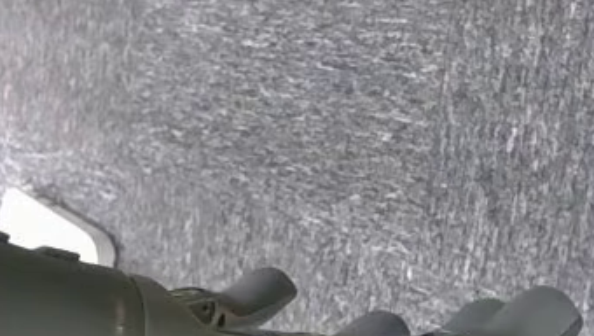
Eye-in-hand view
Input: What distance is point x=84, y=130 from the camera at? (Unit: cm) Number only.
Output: 119.5
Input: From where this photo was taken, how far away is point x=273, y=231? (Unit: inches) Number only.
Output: 36.0
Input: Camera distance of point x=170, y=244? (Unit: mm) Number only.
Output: 1056
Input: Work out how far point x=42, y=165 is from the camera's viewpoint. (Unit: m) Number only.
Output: 1.285
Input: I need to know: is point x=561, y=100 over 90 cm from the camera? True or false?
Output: False
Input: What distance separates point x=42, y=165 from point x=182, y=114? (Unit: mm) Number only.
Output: 375
